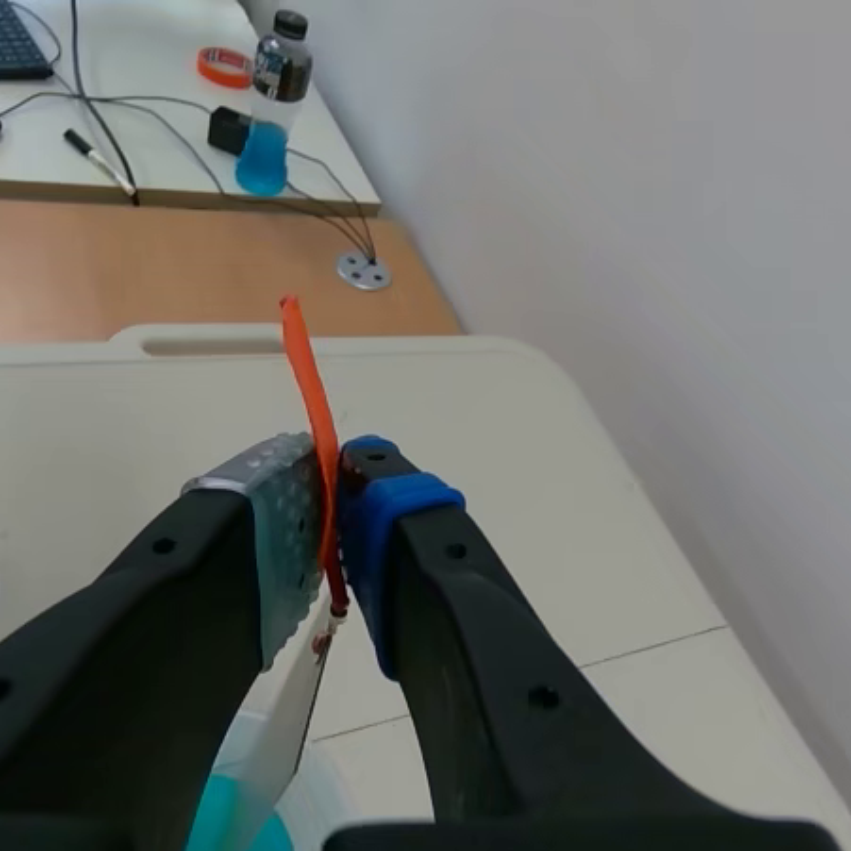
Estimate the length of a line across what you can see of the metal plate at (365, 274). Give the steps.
Actual size ≈ 6.6 cm
Opposite edges: (338, 270), (387, 270)
Size in pixels = 387 - 338 = 49 px
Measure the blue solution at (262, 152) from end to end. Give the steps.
Actual size ≈ 9.1 cm
Opposite edges: (262, 121), (262, 195)
Size in pixels = 195 - 121 = 74 px
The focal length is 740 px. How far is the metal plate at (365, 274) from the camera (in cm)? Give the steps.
Distance from the camera = focal length * actual size / size in pixels = 740 * 6.6 / 49 = 99.7 cm
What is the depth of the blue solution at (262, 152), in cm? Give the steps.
Distance from the camera = focal length * actual size / size in pixels = 740 * 9.1 / 74 = 91.0 cm
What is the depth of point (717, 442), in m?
0.633
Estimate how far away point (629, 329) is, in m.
0.707
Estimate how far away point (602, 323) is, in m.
0.737
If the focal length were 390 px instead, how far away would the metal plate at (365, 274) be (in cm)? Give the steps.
Distance from the camera = focal length * actual size / size in pixels = 390 * 6.6 / 49 = 52.5 cm
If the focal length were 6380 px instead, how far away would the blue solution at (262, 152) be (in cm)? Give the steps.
Distance from the camera = focal length * actual size / size in pixels = 6380 * 9.1 / 74 = 784.6 cm
